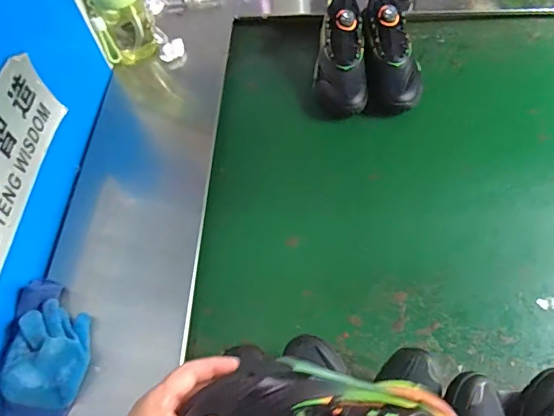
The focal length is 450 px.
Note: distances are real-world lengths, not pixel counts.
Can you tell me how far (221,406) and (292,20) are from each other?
3.047 feet

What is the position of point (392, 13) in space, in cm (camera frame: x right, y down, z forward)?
(23.0, -38.3, 88.7)

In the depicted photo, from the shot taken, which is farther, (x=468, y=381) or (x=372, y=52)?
(x=372, y=52)

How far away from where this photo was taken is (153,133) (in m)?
1.02

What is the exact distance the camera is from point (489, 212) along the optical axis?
2.593 ft

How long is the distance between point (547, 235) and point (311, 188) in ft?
1.38

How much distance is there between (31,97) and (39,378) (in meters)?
0.42

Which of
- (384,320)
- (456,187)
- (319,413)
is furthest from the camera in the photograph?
(456,187)

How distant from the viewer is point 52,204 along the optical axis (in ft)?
2.57

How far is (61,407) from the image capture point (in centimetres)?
63.5

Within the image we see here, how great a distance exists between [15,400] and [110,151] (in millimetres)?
507

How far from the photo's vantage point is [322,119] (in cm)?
89.4

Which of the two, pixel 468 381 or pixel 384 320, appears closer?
pixel 468 381

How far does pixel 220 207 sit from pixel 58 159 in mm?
285

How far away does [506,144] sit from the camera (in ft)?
2.82

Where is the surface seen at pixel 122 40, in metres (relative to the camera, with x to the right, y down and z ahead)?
(-0.321, -0.351, 0.992)

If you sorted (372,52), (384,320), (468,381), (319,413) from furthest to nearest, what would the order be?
(372,52) → (384,320) → (468,381) → (319,413)

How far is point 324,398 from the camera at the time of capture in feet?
1.13

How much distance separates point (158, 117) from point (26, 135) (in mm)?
319

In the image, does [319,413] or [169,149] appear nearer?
[319,413]

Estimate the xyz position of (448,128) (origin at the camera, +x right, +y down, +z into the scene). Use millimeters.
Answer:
(346, -160, 889)

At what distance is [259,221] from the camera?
77.5 cm

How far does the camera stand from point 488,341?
2.164 ft
